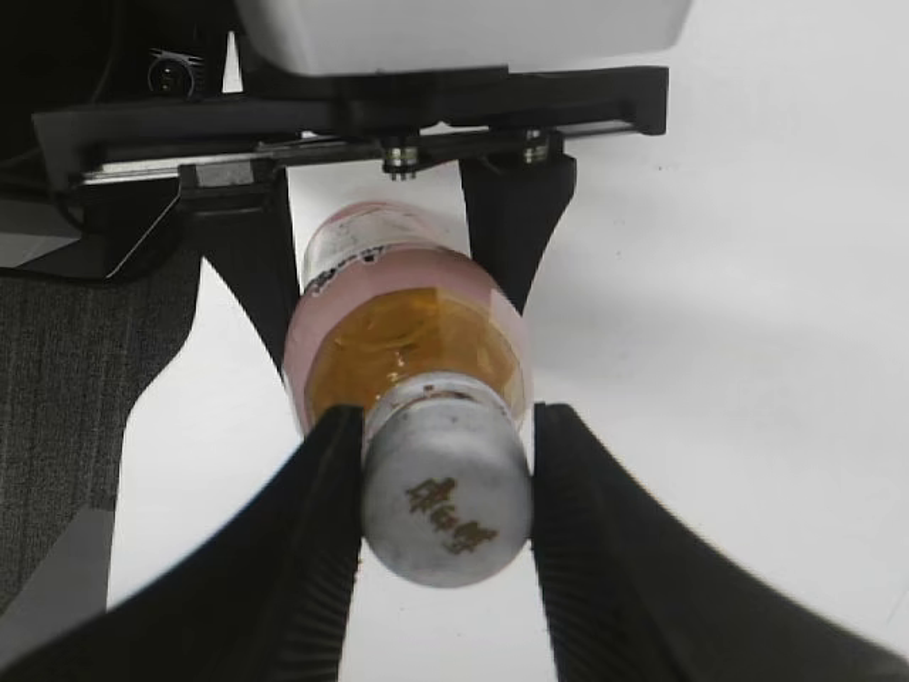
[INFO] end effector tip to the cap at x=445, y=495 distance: 1 centimeter
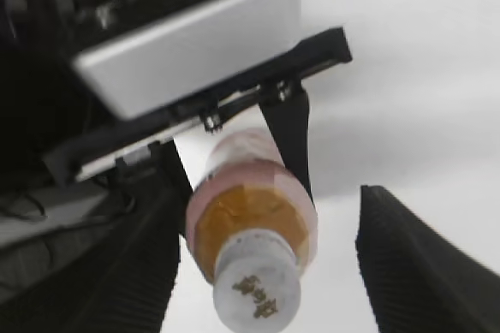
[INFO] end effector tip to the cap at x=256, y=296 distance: 3 centimeters
